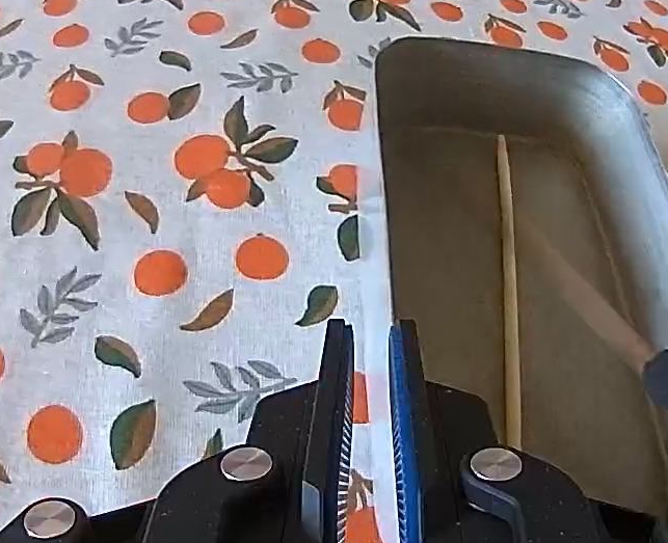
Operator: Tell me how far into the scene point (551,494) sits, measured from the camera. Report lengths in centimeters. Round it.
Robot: Close to 7cm.
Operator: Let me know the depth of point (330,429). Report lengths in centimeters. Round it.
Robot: Approximately 9cm.
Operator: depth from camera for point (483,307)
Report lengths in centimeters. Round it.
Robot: Estimated at 25cm.
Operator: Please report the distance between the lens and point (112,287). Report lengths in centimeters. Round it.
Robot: I'd estimate 24cm.
